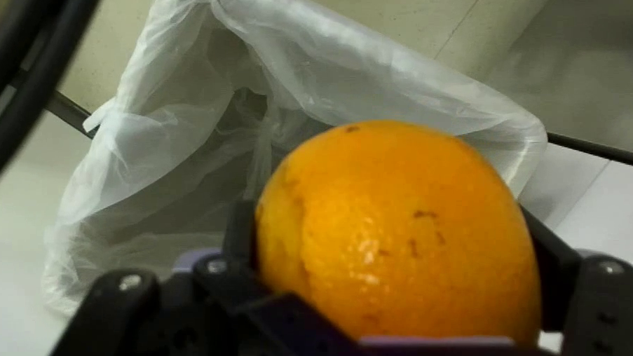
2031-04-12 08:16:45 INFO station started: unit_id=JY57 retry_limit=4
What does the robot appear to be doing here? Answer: It seems to be holding a round orange fruit over or near a lined bin, perhaps to drop it in.
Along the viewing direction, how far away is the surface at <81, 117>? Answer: 1158 millimeters
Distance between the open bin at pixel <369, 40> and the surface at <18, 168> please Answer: 628 millimeters
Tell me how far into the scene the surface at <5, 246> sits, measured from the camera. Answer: 622 millimeters
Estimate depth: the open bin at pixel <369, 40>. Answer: 511 millimeters
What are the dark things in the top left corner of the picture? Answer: Black cables or cords
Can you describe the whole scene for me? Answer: A black gripper holds a round orange fruit with a few brown marks on its skin, close to the camera. Behind it is an open bin with a translucent white plastic liner, standing on a pale surface. Some dark cables cross the upper left corner.
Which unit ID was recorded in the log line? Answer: JY57
